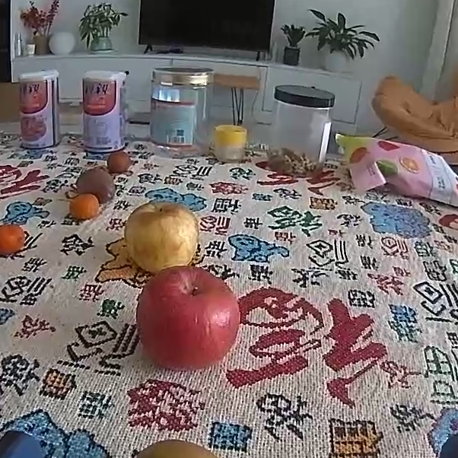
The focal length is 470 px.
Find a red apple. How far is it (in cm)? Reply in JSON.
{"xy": [186, 316], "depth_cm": 27.2}
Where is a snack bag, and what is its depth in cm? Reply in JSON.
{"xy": [419, 173], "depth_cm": 58.5}
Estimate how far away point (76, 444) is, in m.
0.243
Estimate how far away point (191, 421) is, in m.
0.267
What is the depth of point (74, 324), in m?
0.327
